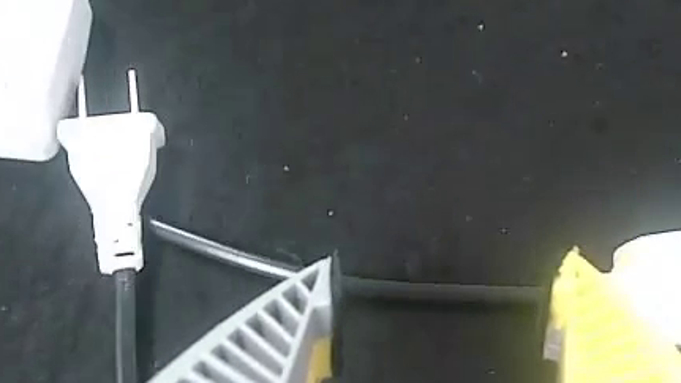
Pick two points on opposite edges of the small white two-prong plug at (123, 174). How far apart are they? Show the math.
True size ≈ 1.9 cm
Opposite edges: (79, 188), (157, 164)
Size in pixels = √((157 − 79)² + (188 − 164)²) = 82 px
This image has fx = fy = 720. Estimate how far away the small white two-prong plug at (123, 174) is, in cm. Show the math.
Distance from the camera = focal length × true size / size in pixels = 720 × 1.9 / 82 = 16.7 cm
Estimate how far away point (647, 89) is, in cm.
22.6
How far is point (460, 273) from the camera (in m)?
0.196
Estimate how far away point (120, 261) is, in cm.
17.4
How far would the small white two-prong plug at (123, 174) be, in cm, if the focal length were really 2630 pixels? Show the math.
Distance from the camera = focal length × true size / size in pixels = 2630 × 1.9 / 82 = 60.9 cm
